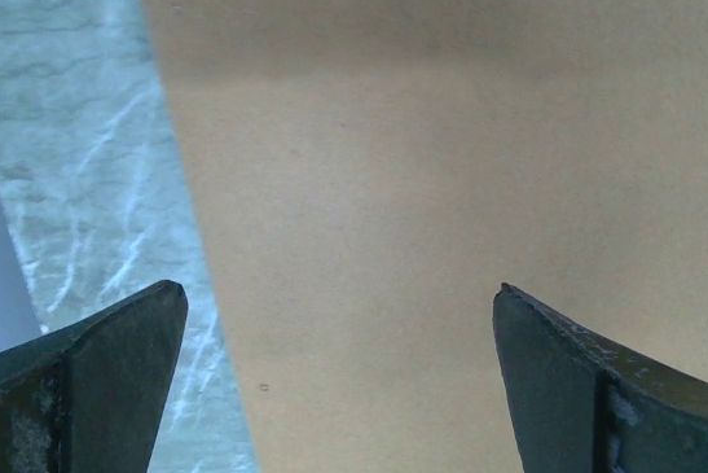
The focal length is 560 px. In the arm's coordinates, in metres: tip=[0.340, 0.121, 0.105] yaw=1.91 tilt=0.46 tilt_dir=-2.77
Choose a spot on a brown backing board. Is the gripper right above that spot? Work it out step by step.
Brown backing board: pixel (559, 104)
Spot straight below the gripper: (348, 177)
Error right in the image: about 0.082 m
Error up in the image: about 0.032 m
Image right, in the arm's axes = (cos(yaw), sin(yaw)) = (cos(1.91), sin(1.91)) = (-0.333, 0.943)
Image up, in the arm's axes = (-sin(yaw), cos(yaw)) = (-0.943, -0.333)
Move = error right * image right + error up * image up = 0.082 * (-0.333, 0.943) + 0.032 * (-0.943, -0.333) = (-0.057, 0.067) m
Goal = tip + move = (0.340, 0.121) + (-0.057, 0.067) = (0.283, 0.188) m
Length of the move = sqrt((-0.057)^2 + 0.067^2) = 0.088 m
Lined up (within 0.02 m)? 0.088 >= 0.02, so no
